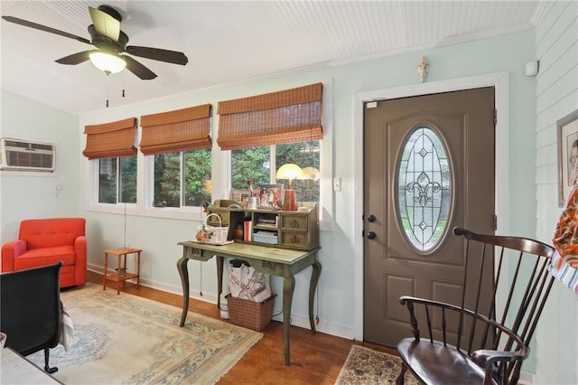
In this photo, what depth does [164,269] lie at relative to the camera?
12.1 ft

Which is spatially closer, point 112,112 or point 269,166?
point 269,166

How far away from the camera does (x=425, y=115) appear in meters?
2.23

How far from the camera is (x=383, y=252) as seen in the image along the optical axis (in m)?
2.39

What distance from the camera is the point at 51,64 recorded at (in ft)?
10.6

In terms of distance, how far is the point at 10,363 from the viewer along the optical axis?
1.08 metres

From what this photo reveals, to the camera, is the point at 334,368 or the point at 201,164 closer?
the point at 334,368

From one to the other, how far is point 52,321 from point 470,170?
3.16 m

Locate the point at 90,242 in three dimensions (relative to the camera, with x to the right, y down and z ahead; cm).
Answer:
(-323, 82, 453)

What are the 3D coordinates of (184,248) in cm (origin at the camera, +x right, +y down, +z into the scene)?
(-100, 54, 268)

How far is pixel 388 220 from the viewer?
237cm

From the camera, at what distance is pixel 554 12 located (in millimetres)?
1635

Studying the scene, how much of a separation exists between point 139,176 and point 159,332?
216cm

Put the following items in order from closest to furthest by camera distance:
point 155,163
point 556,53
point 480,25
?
1. point 556,53
2. point 480,25
3. point 155,163

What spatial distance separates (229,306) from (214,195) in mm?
1242

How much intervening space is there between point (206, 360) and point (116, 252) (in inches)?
85.2

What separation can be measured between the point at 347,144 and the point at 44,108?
15.4 feet

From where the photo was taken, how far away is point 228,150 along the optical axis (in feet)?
10.6

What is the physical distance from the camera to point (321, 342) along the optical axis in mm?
2459

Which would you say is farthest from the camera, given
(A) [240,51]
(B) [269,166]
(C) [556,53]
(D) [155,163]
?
(D) [155,163]

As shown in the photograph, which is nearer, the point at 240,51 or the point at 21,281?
the point at 21,281

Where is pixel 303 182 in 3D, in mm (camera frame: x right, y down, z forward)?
(153, -107, 2857)

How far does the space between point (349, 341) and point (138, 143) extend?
362 centimetres
